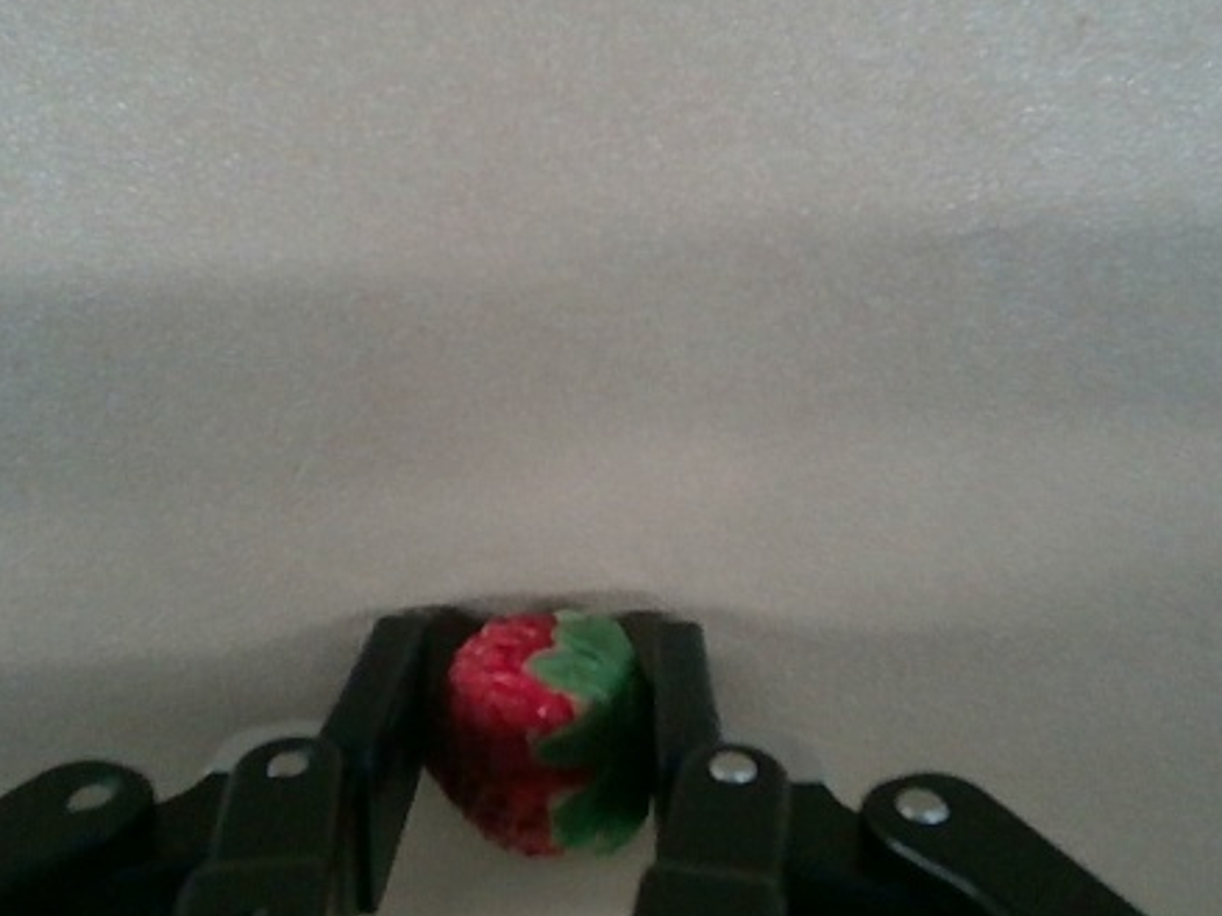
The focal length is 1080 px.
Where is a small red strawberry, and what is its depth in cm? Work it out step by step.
Location: (544, 736)
Edges: (540, 613), (540, 853)
Size in pixels = 853 - 613 = 240 px
Real size ≈ 2.9 cm
Distance from the camera = focal length * real size / size in pixels = 1080 * 2.9 / 240 = 13.1 cm
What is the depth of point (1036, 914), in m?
0.093
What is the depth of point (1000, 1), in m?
0.151
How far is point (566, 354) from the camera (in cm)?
15.3
